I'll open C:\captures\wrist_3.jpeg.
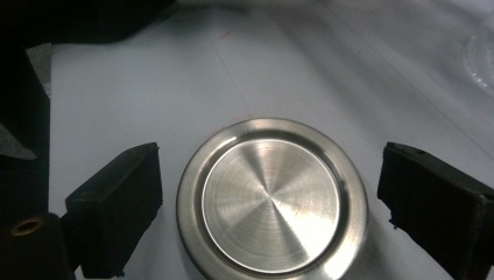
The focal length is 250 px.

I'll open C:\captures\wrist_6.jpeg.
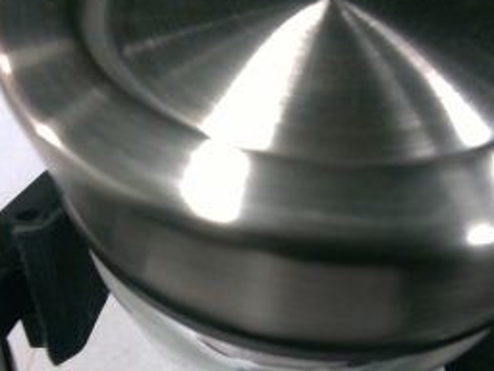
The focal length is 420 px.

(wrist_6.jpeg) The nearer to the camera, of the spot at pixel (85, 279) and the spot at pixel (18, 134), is the spot at pixel (85, 279).
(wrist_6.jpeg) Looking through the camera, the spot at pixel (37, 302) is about seventy-eight millimetres away.
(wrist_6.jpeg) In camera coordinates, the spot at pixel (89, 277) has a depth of eighty-eight millimetres.
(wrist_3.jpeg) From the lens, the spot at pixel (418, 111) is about one hundred thirty-five millimetres away.
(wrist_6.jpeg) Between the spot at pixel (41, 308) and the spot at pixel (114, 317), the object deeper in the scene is the spot at pixel (114, 317).
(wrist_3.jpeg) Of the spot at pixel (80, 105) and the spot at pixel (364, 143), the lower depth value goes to the spot at pixel (364, 143).
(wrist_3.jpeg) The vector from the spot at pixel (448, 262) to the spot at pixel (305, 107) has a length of ninety-three millimetres.
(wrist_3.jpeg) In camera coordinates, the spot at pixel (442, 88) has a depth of one hundred forty-three millimetres.
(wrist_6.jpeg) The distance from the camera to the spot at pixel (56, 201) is eighty-one millimetres.
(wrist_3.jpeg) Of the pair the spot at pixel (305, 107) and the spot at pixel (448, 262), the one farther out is the spot at pixel (305, 107).
